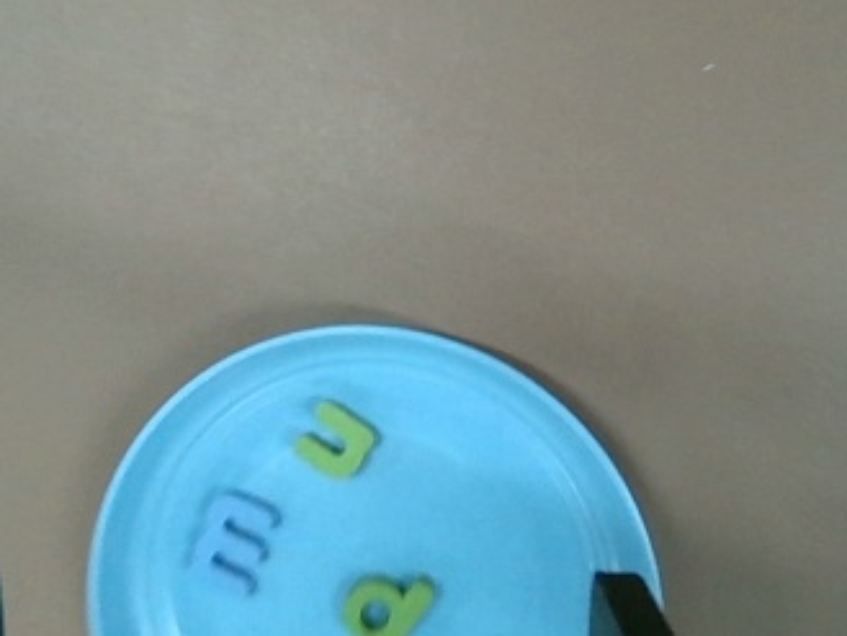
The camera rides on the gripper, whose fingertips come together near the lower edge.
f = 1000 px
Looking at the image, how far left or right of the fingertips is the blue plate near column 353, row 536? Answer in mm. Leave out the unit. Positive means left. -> -8
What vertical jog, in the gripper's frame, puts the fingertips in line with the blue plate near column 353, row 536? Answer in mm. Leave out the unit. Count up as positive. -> -60
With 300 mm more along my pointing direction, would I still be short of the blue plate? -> no
